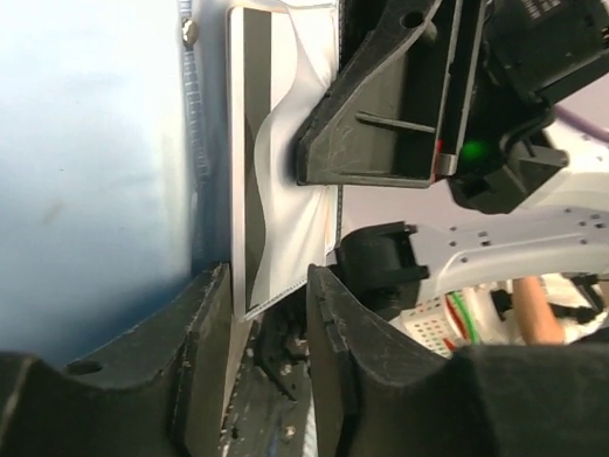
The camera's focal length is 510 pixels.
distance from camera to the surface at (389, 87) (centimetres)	19.3
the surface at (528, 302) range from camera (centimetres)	134.4
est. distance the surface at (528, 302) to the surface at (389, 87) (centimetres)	129.8
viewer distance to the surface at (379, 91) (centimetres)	18.5
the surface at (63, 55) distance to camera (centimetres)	9.2
